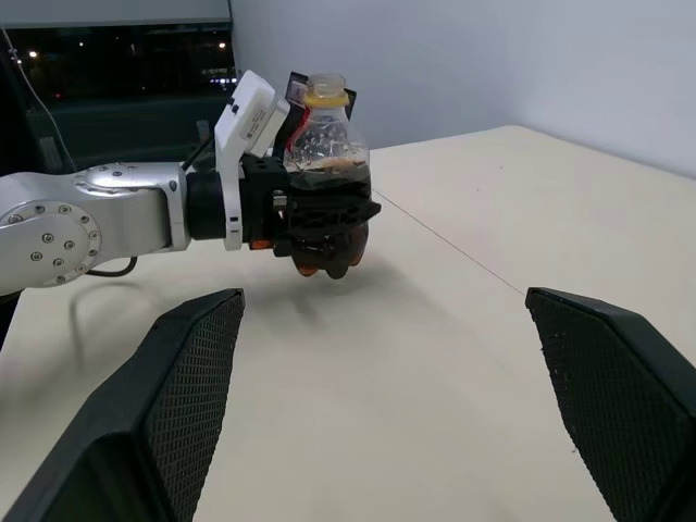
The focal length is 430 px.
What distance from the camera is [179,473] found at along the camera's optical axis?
6.6cm

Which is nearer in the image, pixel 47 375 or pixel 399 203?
pixel 47 375

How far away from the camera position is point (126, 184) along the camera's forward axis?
27.3 cm

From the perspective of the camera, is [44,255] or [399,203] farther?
[399,203]

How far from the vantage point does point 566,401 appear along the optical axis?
3.41 inches

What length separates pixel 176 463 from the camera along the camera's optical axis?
65 millimetres

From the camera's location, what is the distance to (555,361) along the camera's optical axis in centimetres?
9.1

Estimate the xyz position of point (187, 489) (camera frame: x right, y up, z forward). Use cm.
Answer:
(-2.5, -3.8, 6.8)

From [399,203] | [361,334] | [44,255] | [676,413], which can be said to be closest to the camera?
[676,413]

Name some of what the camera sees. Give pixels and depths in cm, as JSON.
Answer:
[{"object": "dark drink", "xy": [328, 179], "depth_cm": 30.9}]

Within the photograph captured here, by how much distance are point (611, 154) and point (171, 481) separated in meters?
0.849

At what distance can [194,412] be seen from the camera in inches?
2.80

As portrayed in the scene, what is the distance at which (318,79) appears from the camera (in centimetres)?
31.1

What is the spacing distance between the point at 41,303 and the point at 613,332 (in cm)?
45.3

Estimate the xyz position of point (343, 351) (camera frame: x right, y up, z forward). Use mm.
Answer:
(0, -73, 331)

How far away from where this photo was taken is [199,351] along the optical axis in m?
0.075

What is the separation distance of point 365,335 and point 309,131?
164mm

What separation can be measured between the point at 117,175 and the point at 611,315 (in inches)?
11.36
